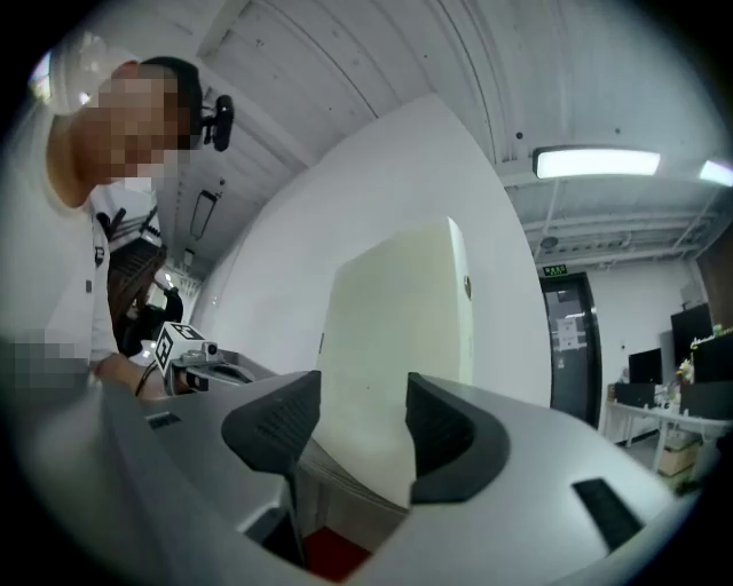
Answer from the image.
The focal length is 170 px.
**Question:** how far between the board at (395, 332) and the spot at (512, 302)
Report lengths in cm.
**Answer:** around 20 cm

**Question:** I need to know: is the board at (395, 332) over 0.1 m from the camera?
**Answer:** yes

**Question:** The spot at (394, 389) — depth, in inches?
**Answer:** around 7 in

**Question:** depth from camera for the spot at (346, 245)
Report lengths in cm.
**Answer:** around 50 cm

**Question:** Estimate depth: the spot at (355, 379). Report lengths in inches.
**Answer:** around 8 in

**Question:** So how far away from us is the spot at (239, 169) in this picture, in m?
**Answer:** around 1.31 m

